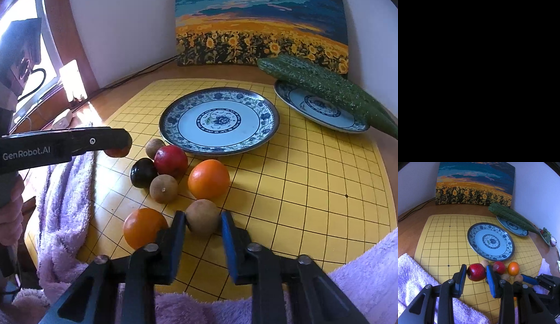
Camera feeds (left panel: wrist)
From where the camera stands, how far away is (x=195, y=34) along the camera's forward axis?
378mm

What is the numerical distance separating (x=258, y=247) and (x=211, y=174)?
0.06 meters

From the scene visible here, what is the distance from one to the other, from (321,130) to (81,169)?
0.32 metres

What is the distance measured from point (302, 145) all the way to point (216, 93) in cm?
15.1

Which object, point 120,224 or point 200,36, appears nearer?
point 120,224

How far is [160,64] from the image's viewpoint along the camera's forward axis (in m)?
0.49

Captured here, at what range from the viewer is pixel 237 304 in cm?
7.4

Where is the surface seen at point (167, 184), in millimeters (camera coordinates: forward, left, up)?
(133, 26, -17)

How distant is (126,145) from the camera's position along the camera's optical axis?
13.6 centimetres

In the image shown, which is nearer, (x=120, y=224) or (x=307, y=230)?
(x=307, y=230)

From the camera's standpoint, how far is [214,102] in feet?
0.79

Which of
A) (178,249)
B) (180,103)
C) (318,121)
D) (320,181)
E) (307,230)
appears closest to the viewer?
(178,249)

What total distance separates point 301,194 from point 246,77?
0.936 feet

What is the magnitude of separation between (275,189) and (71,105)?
621 millimetres

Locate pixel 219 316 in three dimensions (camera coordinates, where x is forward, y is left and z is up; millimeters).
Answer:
(69, -11, -93)

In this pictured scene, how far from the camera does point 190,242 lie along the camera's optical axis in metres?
0.12

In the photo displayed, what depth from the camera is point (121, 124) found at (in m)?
0.25

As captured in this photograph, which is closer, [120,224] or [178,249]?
[178,249]

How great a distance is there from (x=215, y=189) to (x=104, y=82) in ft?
1.94

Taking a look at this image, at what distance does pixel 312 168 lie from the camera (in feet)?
0.47

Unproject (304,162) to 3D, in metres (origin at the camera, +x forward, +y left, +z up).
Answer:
(0.151, -0.109, 0.001)

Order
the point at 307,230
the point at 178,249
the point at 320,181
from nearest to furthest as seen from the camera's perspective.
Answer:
the point at 178,249
the point at 307,230
the point at 320,181

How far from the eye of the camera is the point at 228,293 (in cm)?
8.8
